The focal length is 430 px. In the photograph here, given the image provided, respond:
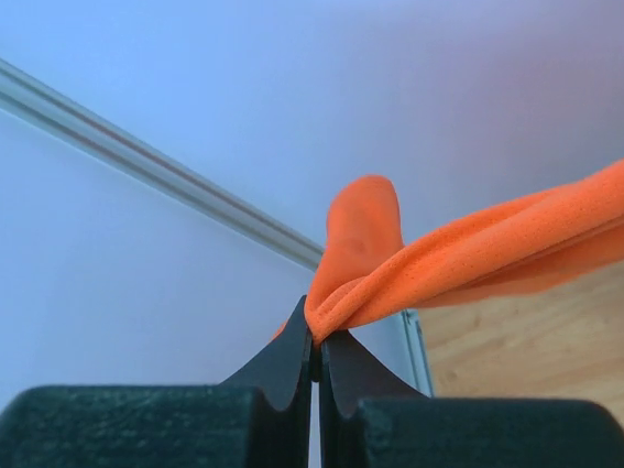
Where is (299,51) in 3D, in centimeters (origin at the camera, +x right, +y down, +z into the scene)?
(-1.2, -18.2, 43.3)

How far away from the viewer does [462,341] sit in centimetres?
64.8

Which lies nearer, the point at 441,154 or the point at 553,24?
the point at 553,24

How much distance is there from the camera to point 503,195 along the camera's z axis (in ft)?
1.961

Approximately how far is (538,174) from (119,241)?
1.721 feet

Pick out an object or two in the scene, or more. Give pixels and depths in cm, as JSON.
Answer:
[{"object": "orange garment", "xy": [489, 258], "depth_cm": 10.0}]

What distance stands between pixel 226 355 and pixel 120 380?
0.122m

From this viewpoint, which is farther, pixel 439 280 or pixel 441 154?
pixel 441 154

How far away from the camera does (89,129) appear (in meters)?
0.474

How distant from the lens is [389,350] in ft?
2.355

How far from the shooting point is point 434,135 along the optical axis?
1.696 ft

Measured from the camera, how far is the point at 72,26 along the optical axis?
412 mm

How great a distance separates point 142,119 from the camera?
491mm

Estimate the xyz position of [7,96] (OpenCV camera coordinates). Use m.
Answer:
(-0.307, -0.139, 0.439)

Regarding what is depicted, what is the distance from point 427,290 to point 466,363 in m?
0.590

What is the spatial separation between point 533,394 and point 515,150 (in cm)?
31.7

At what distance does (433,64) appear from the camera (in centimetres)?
44.5

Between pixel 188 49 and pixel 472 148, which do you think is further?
pixel 472 148
